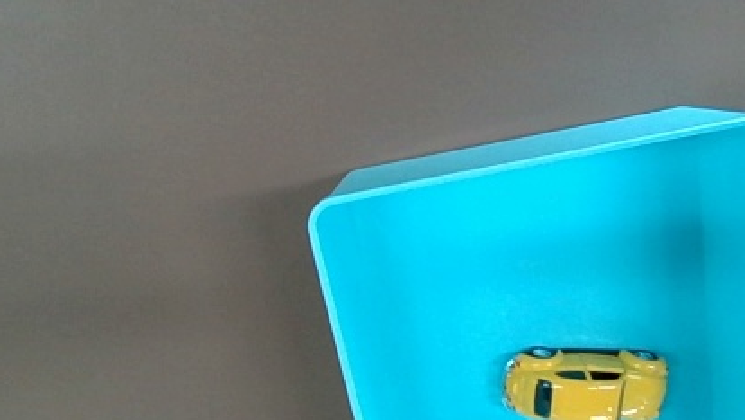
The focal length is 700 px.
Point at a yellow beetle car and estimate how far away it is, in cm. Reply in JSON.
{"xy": [592, 390], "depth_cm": 44.1}
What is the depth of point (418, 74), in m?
0.42
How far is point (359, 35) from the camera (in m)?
0.41
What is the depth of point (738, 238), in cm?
40.0
